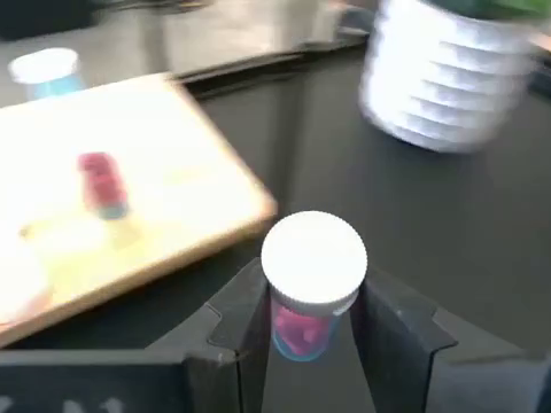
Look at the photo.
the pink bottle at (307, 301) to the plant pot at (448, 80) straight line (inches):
11.9
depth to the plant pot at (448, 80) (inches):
12.5
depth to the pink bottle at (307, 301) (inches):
3.2
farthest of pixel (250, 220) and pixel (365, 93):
pixel (365, 93)
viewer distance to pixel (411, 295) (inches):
3.1
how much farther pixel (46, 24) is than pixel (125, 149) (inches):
74.4
